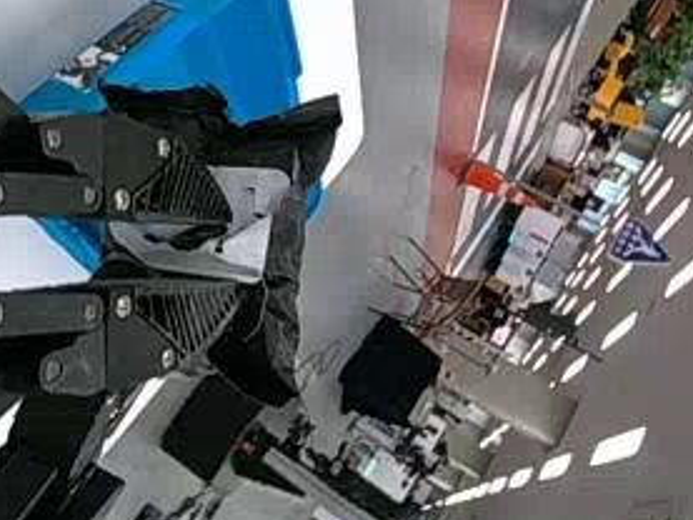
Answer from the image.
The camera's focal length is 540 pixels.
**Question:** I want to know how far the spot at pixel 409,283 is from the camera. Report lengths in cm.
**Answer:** The depth is 506.9cm.

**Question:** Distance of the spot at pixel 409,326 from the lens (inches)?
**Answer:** Estimated at 198.3in.

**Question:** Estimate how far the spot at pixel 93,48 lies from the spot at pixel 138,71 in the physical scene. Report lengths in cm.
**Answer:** Straight line: 5.4cm.

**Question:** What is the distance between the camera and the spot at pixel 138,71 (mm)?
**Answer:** I'd estimate 344mm.

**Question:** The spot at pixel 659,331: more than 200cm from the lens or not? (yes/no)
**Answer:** yes

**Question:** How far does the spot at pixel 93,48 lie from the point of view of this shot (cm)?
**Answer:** About 37.3cm from the camera.

